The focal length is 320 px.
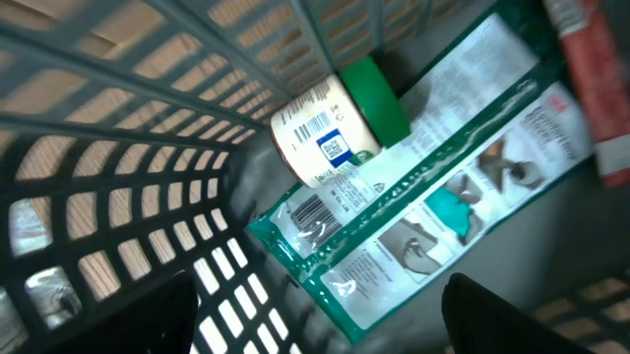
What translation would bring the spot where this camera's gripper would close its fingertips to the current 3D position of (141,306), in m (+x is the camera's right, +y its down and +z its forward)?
(-0.038, -0.005, -0.025)

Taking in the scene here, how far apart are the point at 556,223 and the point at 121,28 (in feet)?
0.98

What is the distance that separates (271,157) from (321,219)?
2.76 inches

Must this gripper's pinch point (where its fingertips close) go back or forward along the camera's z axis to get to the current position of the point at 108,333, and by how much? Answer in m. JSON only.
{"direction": "back", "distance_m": 0.036}

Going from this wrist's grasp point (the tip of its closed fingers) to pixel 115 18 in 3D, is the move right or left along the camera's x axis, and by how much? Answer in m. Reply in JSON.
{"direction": "left", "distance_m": 0.059}

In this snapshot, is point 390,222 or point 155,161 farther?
point 390,222

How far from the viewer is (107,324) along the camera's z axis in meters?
0.06

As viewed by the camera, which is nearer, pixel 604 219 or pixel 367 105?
pixel 367 105

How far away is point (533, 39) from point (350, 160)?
0.559 ft

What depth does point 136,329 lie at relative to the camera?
6.7cm

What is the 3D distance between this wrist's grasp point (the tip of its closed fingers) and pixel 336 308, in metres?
0.20

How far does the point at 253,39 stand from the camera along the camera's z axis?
142mm

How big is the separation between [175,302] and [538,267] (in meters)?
0.27

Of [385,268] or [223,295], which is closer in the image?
[223,295]

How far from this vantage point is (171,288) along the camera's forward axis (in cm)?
8.2

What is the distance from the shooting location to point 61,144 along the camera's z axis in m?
0.14

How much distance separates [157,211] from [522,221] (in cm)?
27.1

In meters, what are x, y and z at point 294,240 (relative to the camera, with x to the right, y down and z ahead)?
(-0.019, 0.054, 0.273)

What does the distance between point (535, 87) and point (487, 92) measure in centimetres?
3.5

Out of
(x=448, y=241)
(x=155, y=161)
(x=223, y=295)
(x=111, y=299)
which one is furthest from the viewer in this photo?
(x=448, y=241)

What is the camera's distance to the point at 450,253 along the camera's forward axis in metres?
0.26

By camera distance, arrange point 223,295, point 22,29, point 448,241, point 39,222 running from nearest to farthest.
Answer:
point 22,29, point 39,222, point 223,295, point 448,241

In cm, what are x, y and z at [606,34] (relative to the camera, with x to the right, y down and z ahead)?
(20.8, -10.3, 22.8)

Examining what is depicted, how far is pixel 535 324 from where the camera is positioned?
6.4 centimetres

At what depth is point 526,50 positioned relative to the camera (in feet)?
0.79

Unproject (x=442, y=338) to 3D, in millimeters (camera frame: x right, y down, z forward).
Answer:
(105, 136, 268)

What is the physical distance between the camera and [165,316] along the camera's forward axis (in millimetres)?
78
